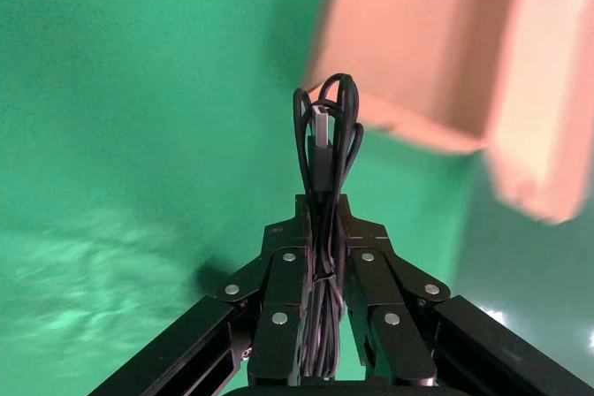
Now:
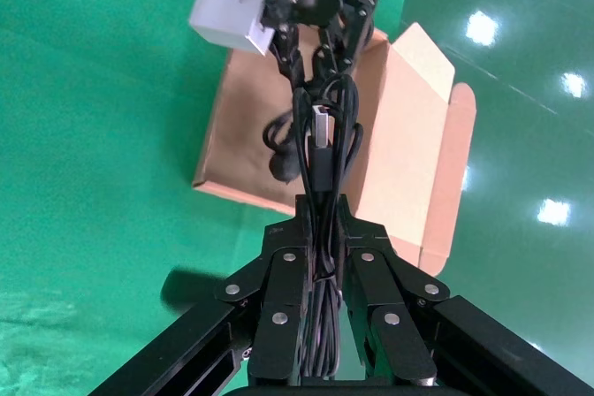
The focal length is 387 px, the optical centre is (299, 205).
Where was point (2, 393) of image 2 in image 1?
[105, 319]
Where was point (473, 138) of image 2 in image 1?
out of view
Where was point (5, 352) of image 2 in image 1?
[107, 275]
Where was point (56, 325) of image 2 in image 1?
[156, 250]
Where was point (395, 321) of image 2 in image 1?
on the gripper
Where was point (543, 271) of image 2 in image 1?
out of view
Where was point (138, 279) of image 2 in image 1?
[240, 204]
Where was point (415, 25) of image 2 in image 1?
out of view
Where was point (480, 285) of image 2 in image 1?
out of view
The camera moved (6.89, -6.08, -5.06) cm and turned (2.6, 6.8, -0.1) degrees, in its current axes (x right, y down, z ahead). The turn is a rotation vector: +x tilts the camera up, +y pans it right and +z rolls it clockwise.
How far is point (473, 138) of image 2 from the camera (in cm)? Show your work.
In image 1: out of view, so can't triangulate
Estimated depth ≈ 61.1 cm
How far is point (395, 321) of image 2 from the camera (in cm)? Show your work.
In image 1: it moves with the camera, so can't triangulate
Estimated depth ≈ 9.0 cm
